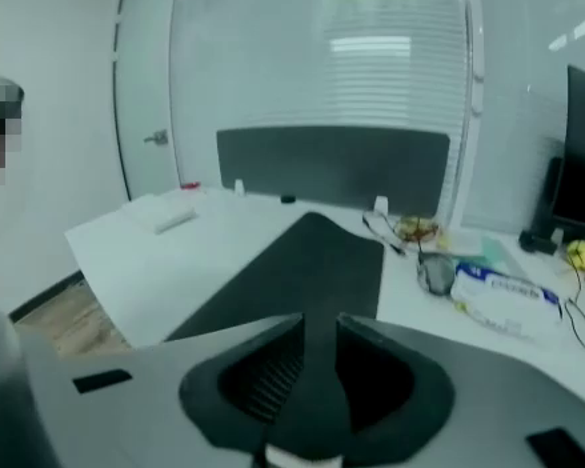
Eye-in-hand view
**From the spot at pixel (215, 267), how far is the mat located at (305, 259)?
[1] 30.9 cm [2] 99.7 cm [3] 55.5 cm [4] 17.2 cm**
4

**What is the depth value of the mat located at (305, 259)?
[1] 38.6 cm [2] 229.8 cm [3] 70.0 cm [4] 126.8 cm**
1

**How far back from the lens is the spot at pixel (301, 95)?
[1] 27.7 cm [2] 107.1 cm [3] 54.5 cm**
3

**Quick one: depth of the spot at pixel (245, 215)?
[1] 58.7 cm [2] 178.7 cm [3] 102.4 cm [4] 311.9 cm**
1

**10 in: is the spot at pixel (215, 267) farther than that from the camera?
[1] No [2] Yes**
2

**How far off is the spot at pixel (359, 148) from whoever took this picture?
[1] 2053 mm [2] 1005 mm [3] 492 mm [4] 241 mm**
3

